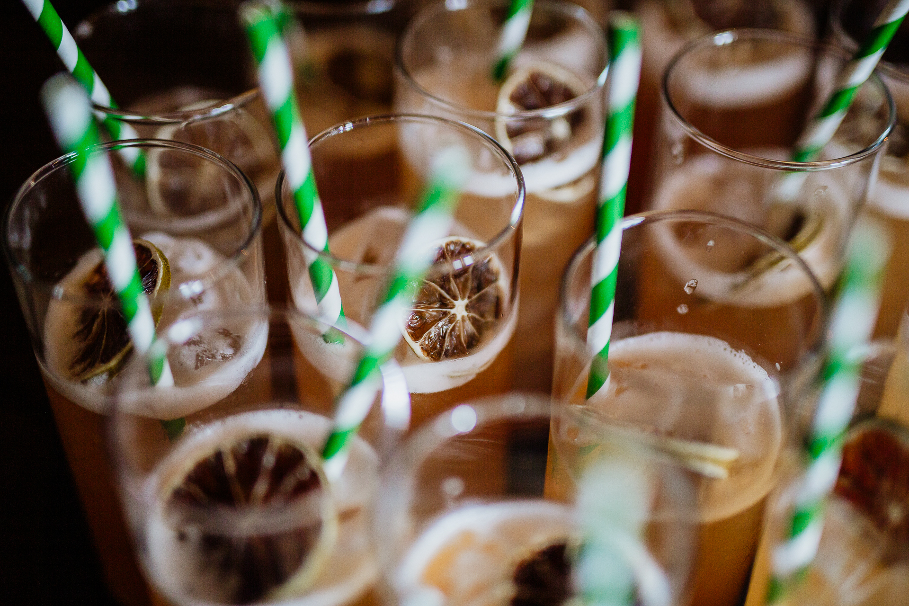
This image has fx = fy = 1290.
From this vantage point, how far off is the dried citrus slice at (109, 315) in centimeters? Digits only.

32.2

How far does the dried citrus slice at (109, 315) extend at its longest in centimeters? Digits only.

3.9

To pick up the green striped paper straw at (612, 189), how wide is it across in centimeters? Digits only.

0.6

